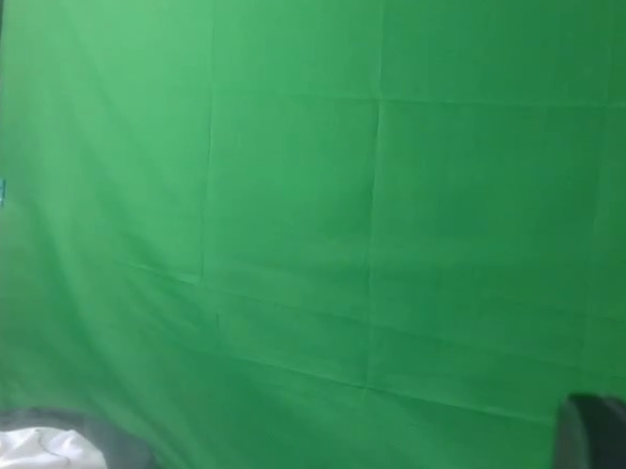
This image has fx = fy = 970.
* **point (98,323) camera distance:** 103.4 cm.
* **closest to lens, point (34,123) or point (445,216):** Point (445,216).
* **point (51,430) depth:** 85.8 cm.
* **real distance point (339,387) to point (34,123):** 45.1 cm.
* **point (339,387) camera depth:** 88.8 cm.
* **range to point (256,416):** 94.1 cm.
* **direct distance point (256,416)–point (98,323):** 21.1 cm.
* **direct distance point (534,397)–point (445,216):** 16.6 cm.
